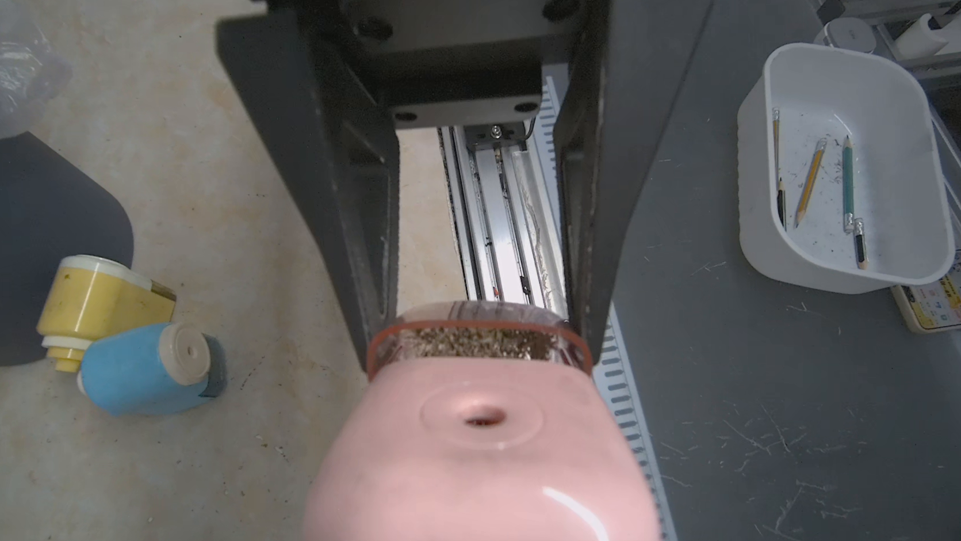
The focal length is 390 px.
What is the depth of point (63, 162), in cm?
32.8
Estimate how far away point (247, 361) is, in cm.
35.8
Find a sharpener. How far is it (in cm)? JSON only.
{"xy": [475, 491], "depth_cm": 5.2}
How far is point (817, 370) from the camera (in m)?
0.37
